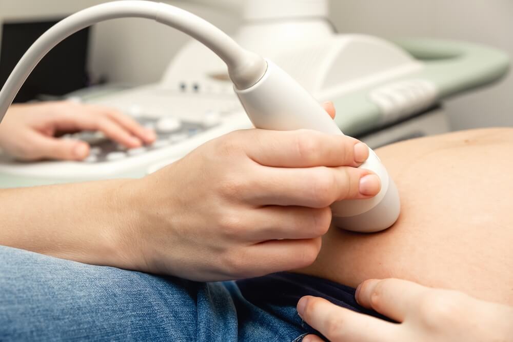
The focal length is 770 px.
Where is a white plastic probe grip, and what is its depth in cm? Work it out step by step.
Pixel: (309, 114)
Opposite edges: (260, 80), (391, 225)
Size in pixels = sqrt((391 - 260)^2 + (225 - 80)^2) = 195 px
True size: about 11.0 cm
Depth = focal length * true size / size in pixels = 770 * 11.0 / 195 = 43.4 cm
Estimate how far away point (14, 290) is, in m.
0.40
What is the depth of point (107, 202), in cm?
48.8
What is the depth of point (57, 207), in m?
0.50
